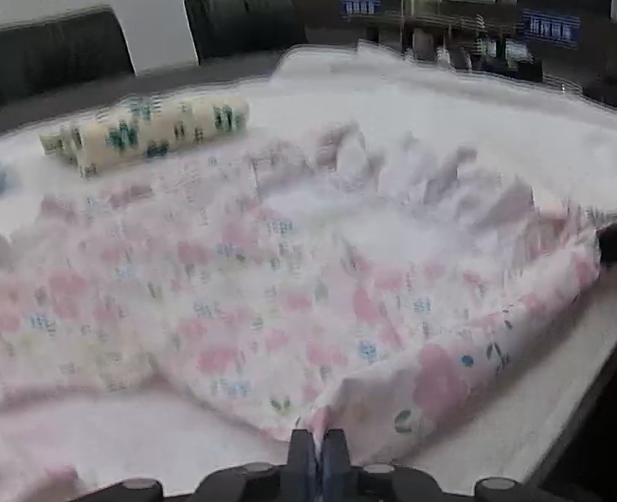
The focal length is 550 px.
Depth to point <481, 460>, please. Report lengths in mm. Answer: about 181 mm
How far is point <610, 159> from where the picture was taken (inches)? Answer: about 21.8 in
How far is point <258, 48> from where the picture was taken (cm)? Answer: about 188.3 cm
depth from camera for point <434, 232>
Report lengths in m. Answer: about 0.347 m
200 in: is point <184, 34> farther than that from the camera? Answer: nope
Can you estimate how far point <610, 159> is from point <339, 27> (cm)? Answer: about 273.4 cm
